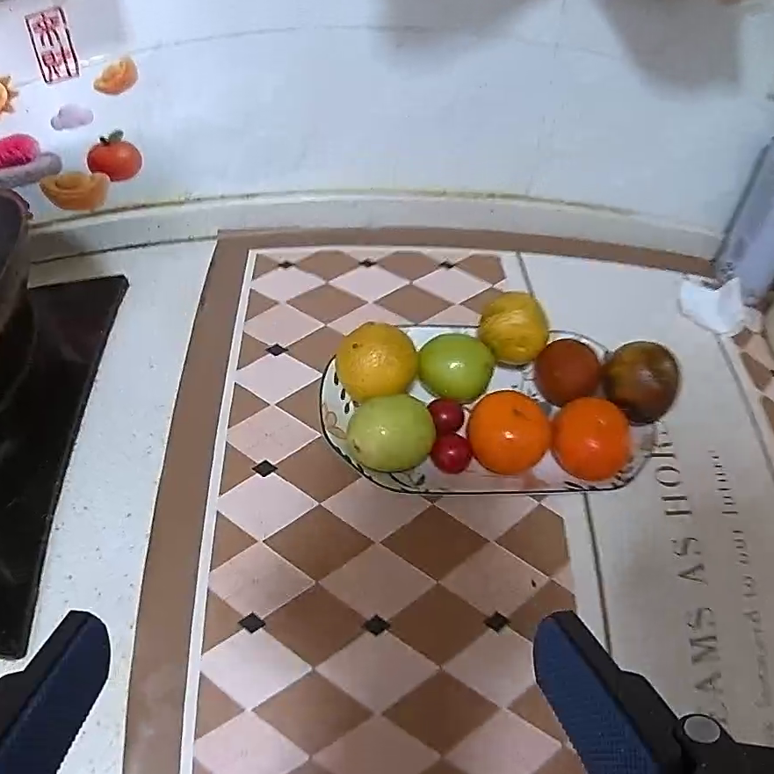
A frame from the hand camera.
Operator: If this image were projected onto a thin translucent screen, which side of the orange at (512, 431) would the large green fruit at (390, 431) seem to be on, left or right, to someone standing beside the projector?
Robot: left
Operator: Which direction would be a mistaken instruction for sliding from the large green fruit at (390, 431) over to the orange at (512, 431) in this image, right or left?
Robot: left
